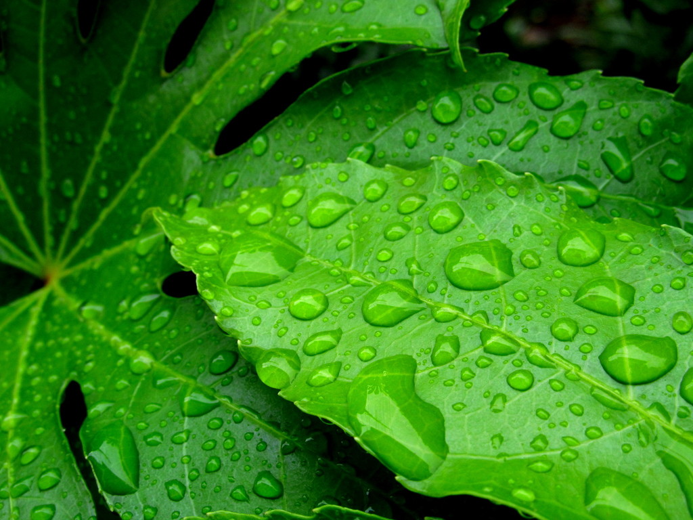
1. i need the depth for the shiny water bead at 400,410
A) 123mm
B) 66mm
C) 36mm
A
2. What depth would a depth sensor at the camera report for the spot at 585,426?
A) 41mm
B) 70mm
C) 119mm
C
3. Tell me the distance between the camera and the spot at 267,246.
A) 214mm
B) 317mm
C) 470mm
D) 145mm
D
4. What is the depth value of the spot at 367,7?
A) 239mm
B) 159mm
B
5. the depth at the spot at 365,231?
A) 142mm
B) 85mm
A
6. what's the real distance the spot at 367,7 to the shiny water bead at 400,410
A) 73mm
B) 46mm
A
